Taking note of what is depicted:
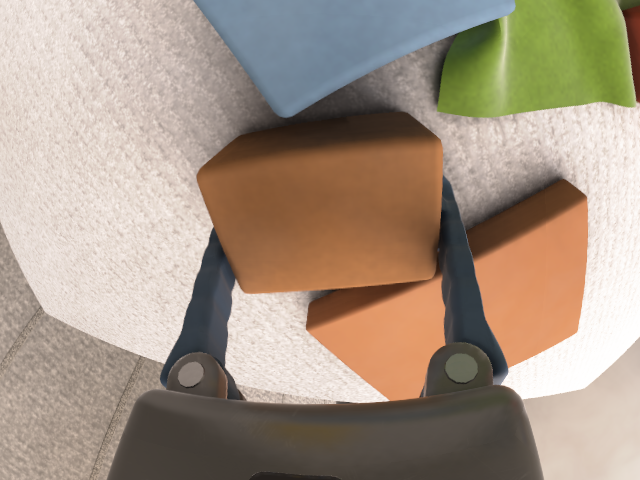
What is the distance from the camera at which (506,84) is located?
11.9 cm

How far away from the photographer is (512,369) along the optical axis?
0.958ft

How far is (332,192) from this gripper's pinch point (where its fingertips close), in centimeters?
6.9

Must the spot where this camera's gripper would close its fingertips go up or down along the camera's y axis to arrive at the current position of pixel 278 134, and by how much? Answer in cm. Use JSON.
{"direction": "up", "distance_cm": 2.9}

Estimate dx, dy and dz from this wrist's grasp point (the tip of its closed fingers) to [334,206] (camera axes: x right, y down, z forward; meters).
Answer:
(-0.003, 0.008, -0.065)

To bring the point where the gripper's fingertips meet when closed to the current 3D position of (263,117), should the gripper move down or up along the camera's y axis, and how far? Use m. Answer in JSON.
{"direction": "up", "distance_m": 0.047}

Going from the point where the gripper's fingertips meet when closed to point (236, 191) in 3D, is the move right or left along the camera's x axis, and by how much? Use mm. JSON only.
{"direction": "left", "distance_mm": 41}

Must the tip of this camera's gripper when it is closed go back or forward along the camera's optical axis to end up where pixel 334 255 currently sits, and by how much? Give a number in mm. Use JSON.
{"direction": "back", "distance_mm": 52}

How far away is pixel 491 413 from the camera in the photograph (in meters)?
0.043

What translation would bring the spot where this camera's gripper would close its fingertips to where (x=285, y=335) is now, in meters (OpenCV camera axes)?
(-0.041, 0.110, 0.082)

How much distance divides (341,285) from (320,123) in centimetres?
8.0

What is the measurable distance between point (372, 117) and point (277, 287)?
9.5cm

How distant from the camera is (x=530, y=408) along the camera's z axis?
1.345 metres

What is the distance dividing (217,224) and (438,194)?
0.092 m

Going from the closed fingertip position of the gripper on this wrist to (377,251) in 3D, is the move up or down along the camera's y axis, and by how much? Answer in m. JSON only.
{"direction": "down", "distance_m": 0.026}

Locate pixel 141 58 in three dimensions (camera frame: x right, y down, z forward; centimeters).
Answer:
(-10.7, -10.8, 12.5)

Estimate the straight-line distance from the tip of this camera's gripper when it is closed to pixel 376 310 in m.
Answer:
0.075

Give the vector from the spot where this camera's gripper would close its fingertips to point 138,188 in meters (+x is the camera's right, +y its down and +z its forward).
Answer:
(-0.139, -0.016, 0.001)

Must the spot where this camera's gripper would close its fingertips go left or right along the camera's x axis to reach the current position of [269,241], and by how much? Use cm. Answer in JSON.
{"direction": "left", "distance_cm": 3.0}

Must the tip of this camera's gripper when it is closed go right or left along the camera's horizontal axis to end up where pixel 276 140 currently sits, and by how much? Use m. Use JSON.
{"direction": "left", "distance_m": 0.027}
